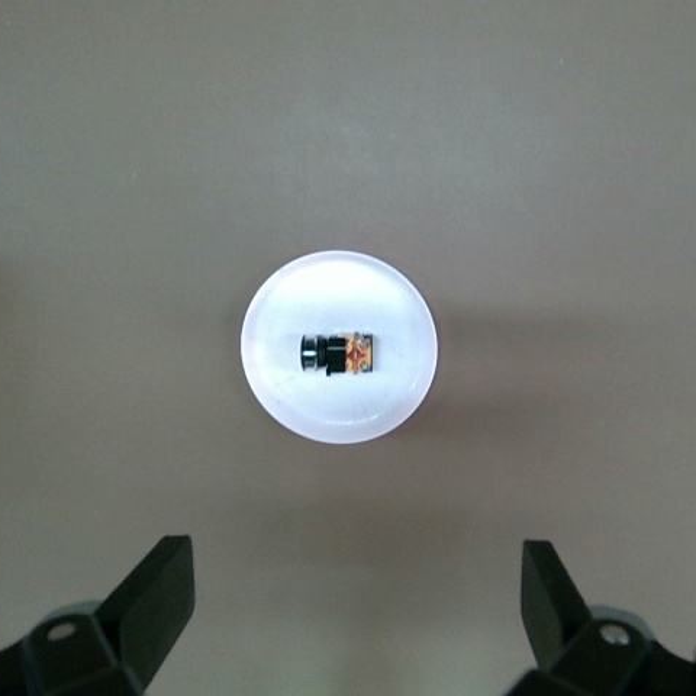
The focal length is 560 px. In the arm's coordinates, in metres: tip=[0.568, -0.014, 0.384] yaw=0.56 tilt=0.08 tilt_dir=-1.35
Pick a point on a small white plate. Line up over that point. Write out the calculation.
Small white plate: at (280, 406)
Where the gripper would land: (393, 339)
Offset right in the image ≈ -0.112 m
Offset up in the image ≈ -0.066 m
Image right, in the arm's axes = (cos(yaw), sin(yaw)) = (cos(0.56), sin(0.56)) = (0.847, 0.531)
Image up, in the arm's axes = (-sin(yaw), cos(yaw)) = (-0.531, 0.847)
Move = offset right * image right + offset up * image up = -0.112 * (0.847, 0.531) + (-0.066) * (-0.531, 0.847) = (-0.060, -0.115) m
New position = tip + move = (0.568, -0.014) + (-0.060, -0.115) = (0.508, -0.129) m
Distance to move = sqrt((-0.060)^2 + (-0.115)^2) = 0.130 m
Lined up before the move (within 0.02 m)? 0.130 >= 0.02, so no
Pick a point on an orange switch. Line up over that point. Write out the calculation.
Orange switch: at (338, 351)
Where the gripper would land: (393, 339)
Offset right in the image ≈ -0.051 m
Offset up in the image ≈ -0.007 m
Image right, in the arm's axes = (cos(yaw), sin(yaw)) = (cos(0.56), sin(0.56)) = (0.847, 0.531)
Image up, in the arm's axes = (-sin(yaw), cos(yaw)) = (-0.531, 0.847)
Move = offset right * image right + offset up * image up = -0.051 * (0.847, 0.531) + (-0.007) * (-0.531, 0.847) = (-0.039, -0.033) m
New position = tip + move = (0.568, -0.014) + (-0.039, -0.033) = (0.529, -0.047) m
Distance to move = sqrt((-0.039)^2 + (-0.033)^2) = 0.051 m
Lined up before the move (within 0.02 m)? 0.051 >= 0.02, so no
